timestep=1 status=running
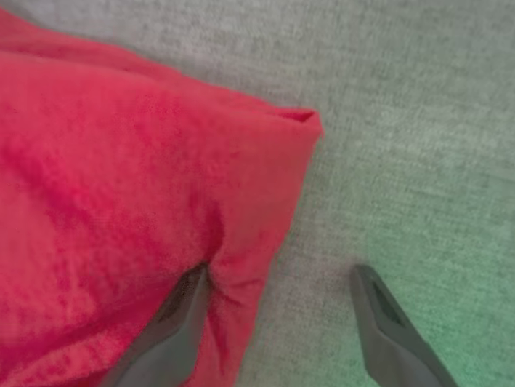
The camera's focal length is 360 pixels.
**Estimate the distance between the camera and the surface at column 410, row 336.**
About 2.8 inches.

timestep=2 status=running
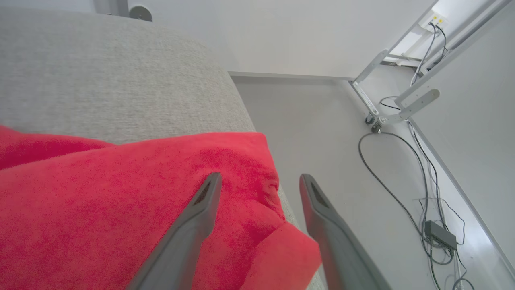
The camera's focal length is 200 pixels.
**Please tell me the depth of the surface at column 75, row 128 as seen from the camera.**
About 5.7 inches.

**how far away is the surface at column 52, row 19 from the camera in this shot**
About 7.4 inches.

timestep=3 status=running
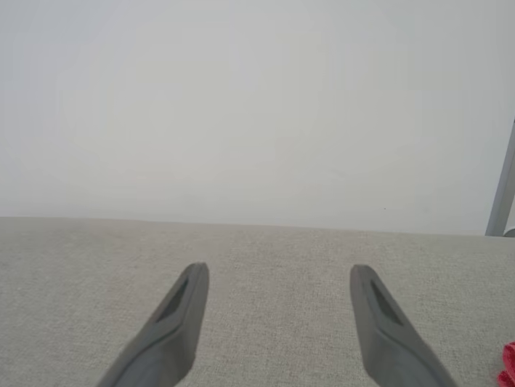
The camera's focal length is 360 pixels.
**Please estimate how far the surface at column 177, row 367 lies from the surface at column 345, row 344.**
About 8.0 inches.

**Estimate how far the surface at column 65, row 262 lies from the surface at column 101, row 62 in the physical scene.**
About 10.7 inches.

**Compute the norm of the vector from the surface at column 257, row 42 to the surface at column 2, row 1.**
About 13.0 inches.

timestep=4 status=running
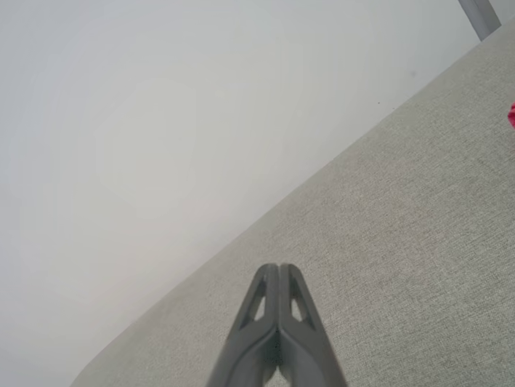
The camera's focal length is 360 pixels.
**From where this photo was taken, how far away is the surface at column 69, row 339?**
About 23.4 inches.

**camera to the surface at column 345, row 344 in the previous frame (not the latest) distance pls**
About 9.9 inches.

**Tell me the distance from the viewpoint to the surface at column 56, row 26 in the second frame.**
About 7.3 inches.

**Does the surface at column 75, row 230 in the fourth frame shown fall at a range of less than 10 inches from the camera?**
No.

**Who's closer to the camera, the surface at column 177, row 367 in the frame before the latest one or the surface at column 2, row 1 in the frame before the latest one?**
The surface at column 177, row 367 in the frame before the latest one.

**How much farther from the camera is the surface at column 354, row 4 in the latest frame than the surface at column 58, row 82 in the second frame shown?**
11.6 inches.

